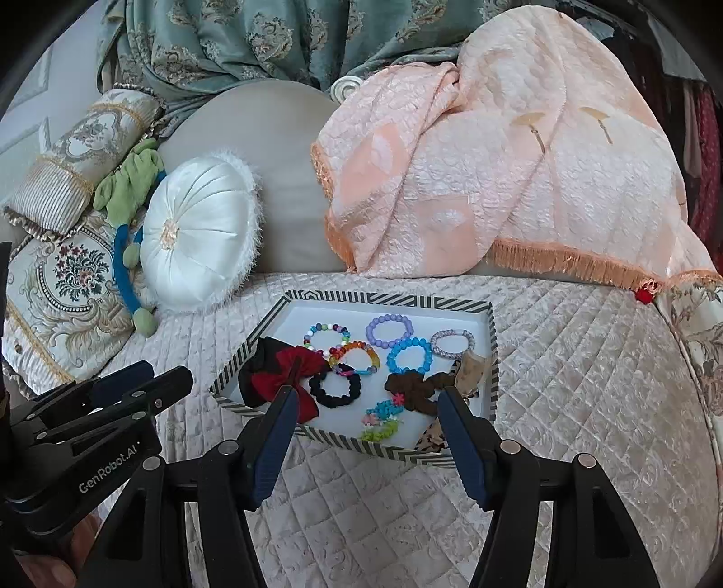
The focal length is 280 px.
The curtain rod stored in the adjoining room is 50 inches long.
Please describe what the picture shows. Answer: The picture shows a shallow box of bracelets and hair accessories on a quilted surface, with cushions and draped fabrics behind it and black gripper parts in the foreground.
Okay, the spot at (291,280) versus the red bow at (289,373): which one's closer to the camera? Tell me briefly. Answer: The red bow at (289,373), by the look of it.
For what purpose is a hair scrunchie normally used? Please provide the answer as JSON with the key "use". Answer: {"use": "tying back or holding hair"}
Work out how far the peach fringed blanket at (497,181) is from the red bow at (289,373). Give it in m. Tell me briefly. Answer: 0.414 metres or so.
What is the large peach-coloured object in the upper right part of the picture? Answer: It is a fringed blanket or cover.
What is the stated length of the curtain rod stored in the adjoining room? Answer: The stated length of the curtain rod is 50 inches.
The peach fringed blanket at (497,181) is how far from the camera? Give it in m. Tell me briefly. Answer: Depth: 0.365 metres.
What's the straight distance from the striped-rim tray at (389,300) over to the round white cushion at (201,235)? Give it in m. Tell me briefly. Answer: That's roughly 0.395 metres.
